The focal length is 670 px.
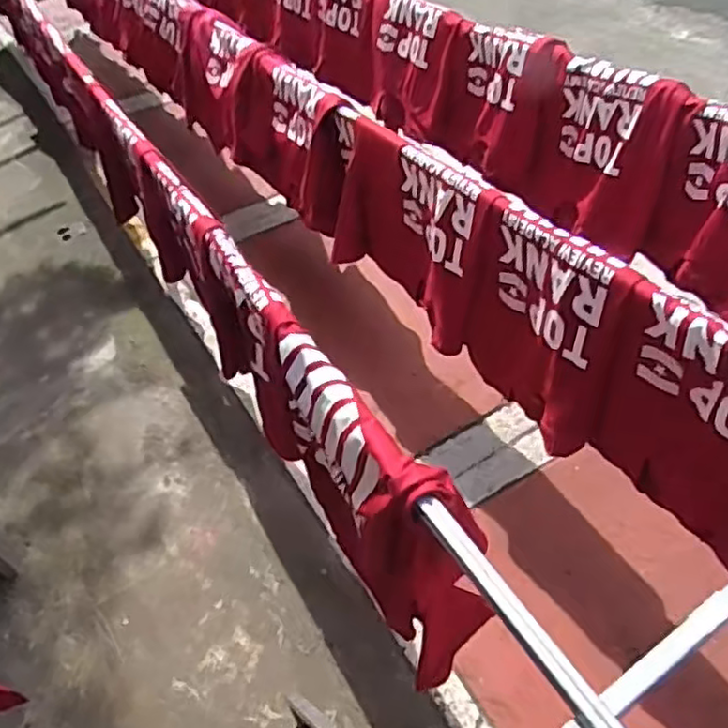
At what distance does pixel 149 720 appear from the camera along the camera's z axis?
3.938ft

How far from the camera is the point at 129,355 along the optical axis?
1.83m

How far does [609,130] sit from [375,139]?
0.49 metres

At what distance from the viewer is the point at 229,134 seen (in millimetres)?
1854

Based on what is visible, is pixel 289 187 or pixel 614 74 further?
pixel 289 187

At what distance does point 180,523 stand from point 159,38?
1566mm

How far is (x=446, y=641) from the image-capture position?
37.27 inches

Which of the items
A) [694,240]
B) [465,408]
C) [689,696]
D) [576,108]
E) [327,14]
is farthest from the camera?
[327,14]

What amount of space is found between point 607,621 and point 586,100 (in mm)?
1058

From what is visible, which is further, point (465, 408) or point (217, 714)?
point (465, 408)

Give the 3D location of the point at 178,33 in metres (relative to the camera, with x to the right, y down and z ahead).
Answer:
(-0.570, -1.017, 2.064)

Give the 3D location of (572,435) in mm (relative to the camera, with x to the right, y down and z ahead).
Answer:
(344, 118, 1107)

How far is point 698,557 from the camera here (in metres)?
1.29

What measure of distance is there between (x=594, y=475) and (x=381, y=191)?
769 mm

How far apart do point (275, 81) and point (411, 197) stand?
53.5 centimetres

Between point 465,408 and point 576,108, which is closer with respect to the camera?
point 576,108

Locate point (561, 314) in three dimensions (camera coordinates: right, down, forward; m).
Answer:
(0.299, -0.075, 1.017)

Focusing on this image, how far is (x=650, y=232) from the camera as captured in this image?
4.550 ft

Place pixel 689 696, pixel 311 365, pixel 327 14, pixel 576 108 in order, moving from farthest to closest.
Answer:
pixel 327 14
pixel 576 108
pixel 689 696
pixel 311 365

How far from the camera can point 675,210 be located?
132.6cm

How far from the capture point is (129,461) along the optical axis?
1.59 meters

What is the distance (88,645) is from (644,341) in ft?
3.80

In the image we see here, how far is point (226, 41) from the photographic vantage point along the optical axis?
1774 mm
